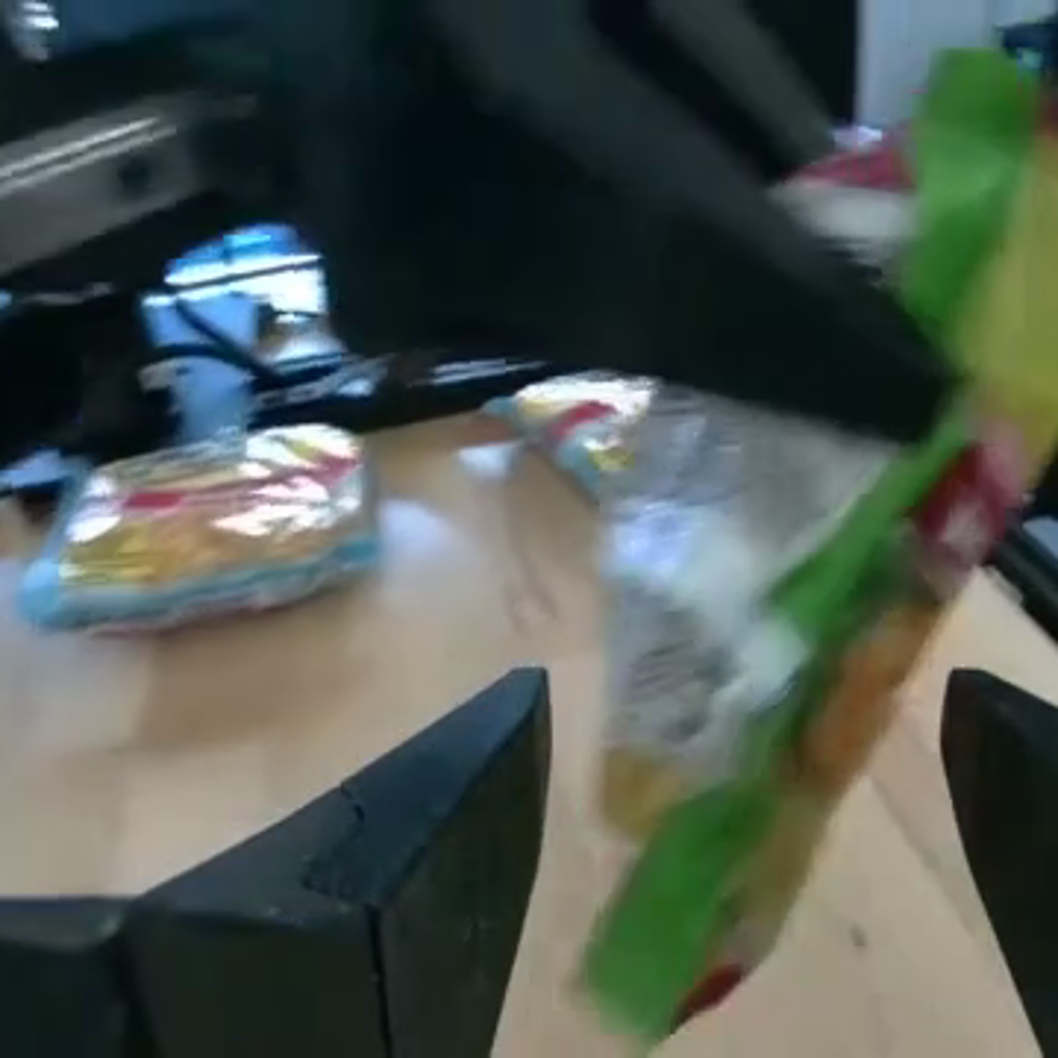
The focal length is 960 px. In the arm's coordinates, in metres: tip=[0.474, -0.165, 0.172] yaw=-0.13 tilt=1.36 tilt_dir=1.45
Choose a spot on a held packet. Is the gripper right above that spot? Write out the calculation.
Held packet: at (883, 559)
Where the gripper would land: (743, 703)
Error right in the picture ≈ 0.016 m
Error up in the picture ≈ 0.006 m
Picture right, in the arm's axes = (cos(yaw), sin(yaw)) = (cos(-0.13), sin(-0.13)) = (0.992, -0.130)
Picture up, in the arm's axes = (-sin(yaw), cos(yaw)) = (0.130, 0.992)
Move = error right × picture right + error up × picture up = 0.016 × (0.992, -0.130) + 0.006 × (0.130, 0.992) = (0.017, 0.004) m
Target = tip + move = (0.474, -0.165) + (0.017, 0.004) = (0.491, -0.161) m
Length of the move = √(0.017² + 0.004²) = 0.017 m
Lined up (within 0.02 m)? 0.017 < 0.02, so yes
